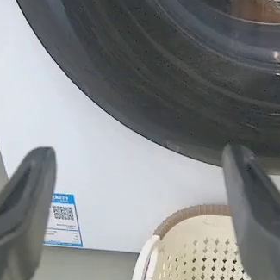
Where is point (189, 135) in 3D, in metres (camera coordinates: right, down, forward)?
(0.047, -0.004, 0.398)

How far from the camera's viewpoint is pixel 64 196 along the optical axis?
531 millimetres

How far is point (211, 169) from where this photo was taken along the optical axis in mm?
475

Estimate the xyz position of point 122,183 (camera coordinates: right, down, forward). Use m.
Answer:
(-0.021, 0.052, 0.506)

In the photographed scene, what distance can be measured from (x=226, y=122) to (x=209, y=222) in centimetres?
16.0

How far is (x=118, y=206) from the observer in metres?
0.534

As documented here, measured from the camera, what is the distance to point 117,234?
1.876 feet

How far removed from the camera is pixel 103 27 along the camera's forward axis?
35.0 cm

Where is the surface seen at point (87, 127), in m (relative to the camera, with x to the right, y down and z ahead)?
(-0.057, -0.013, 0.457)

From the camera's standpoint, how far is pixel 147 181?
1.636 ft

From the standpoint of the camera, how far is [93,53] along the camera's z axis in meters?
0.361

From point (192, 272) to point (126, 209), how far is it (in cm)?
11.8

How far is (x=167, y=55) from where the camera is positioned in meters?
0.369

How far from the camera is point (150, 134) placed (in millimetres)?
405

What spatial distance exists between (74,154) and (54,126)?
43 millimetres

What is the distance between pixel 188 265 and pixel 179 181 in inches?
4.67

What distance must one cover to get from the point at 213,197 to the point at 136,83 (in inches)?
7.74

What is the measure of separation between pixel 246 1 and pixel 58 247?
1.471 feet
